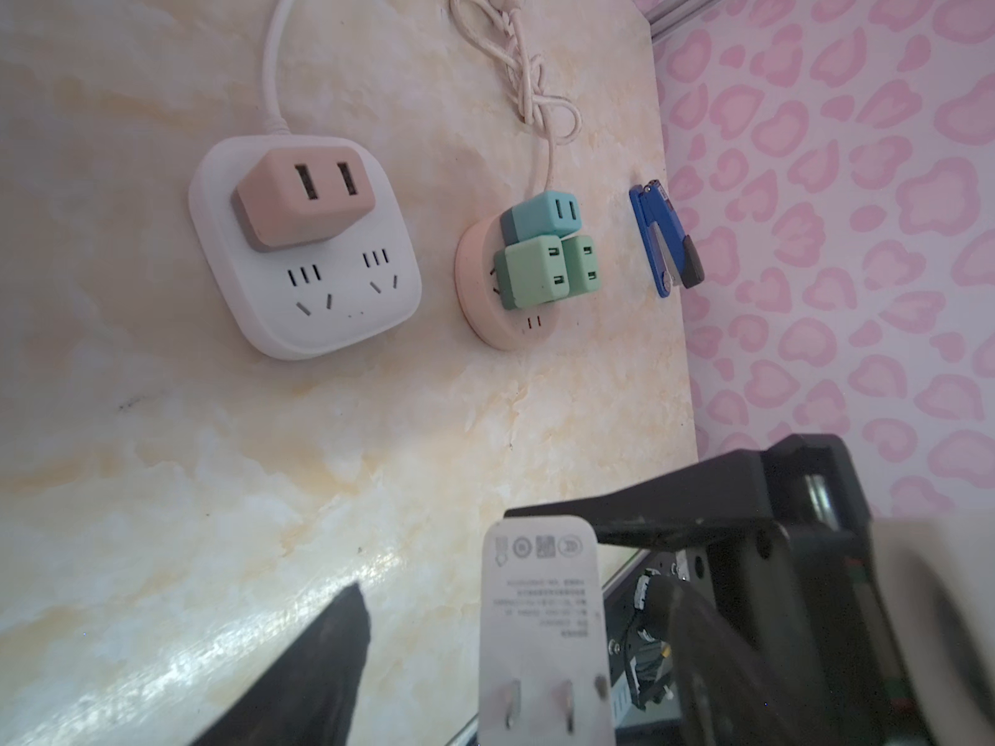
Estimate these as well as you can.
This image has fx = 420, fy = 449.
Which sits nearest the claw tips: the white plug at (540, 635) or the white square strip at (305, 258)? white plug
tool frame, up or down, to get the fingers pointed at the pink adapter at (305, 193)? up
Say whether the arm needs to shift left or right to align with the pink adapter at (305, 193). left
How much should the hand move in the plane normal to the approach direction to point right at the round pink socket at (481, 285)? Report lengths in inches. left: 0.8 and up: 0.3
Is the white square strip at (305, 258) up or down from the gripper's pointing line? up
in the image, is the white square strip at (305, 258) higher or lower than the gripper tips higher
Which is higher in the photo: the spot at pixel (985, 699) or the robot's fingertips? the robot's fingertips
